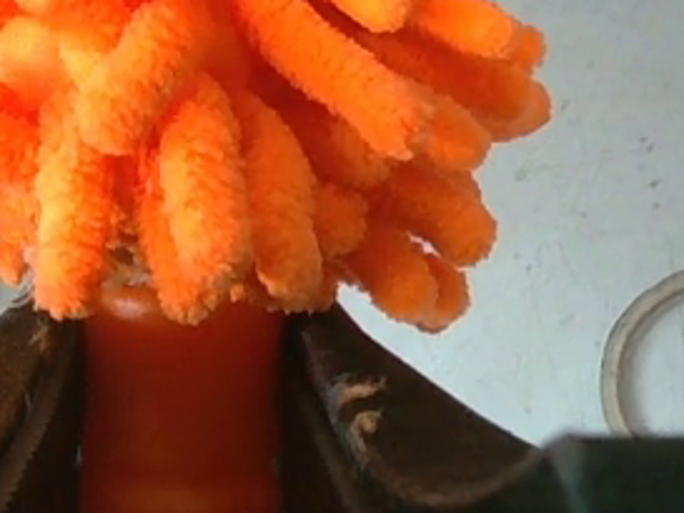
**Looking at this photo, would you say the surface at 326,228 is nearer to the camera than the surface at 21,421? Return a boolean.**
false

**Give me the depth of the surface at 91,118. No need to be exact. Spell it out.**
ninety-three millimetres

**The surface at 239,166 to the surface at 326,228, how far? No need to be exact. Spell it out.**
fifteen millimetres

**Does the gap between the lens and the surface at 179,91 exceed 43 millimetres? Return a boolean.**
true

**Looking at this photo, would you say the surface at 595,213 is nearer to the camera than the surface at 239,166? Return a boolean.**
false

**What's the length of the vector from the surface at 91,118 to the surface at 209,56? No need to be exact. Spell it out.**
fifteen millimetres

